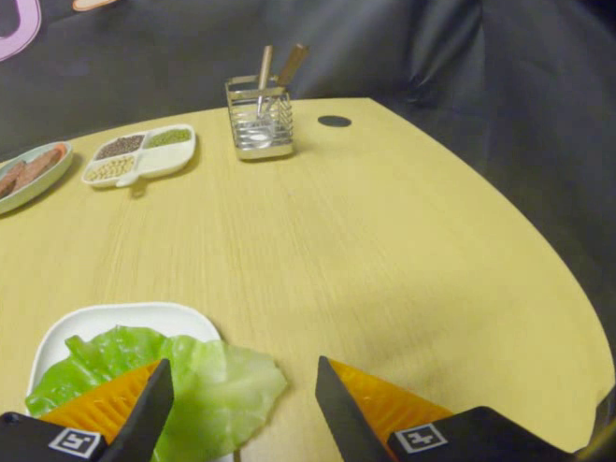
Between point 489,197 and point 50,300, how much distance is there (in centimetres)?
51.1

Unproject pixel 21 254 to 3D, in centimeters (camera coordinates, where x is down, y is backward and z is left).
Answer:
(2.7, -23.7, 32.3)

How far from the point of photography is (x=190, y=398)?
138 mm

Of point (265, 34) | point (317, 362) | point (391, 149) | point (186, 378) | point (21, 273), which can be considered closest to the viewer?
point (186, 378)

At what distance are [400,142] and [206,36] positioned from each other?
49.2cm

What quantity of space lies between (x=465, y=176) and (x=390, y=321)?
11.74 inches

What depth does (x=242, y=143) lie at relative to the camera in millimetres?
377

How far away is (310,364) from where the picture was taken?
0.584 ft

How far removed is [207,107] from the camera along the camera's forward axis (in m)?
0.65

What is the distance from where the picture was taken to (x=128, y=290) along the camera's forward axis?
0.708 feet

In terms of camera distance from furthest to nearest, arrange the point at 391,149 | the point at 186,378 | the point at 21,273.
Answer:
the point at 391,149, the point at 21,273, the point at 186,378

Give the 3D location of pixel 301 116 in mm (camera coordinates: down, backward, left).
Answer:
(-245, -539, 5)

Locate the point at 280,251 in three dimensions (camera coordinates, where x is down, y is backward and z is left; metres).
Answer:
(0.020, -0.266, 0.023)

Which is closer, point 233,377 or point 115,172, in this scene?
point 233,377

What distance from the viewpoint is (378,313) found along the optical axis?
21.5 cm

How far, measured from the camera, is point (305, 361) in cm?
18.0

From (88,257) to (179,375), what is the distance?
18.3cm

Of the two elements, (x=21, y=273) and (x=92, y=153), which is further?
(x=92, y=153)

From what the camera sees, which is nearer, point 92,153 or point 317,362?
point 317,362

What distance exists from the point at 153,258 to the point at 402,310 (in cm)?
21.6

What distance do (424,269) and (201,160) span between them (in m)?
0.33

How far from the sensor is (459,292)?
0.23m

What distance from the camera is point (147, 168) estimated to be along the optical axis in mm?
354
